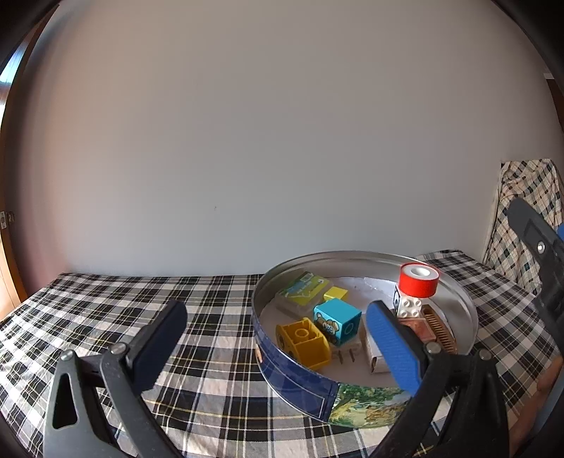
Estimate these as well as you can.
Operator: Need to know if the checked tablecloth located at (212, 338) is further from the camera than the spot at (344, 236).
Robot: no
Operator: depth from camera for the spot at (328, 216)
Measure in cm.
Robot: 40.4
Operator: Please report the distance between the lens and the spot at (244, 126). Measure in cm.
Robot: 34.7
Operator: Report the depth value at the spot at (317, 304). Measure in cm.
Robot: 27.5
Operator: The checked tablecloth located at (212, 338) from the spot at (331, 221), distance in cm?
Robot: 29.7
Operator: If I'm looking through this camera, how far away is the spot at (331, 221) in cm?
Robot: 40.7
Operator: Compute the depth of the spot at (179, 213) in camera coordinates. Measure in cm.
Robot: 38.6
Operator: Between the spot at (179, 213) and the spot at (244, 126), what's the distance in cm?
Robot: 20.4
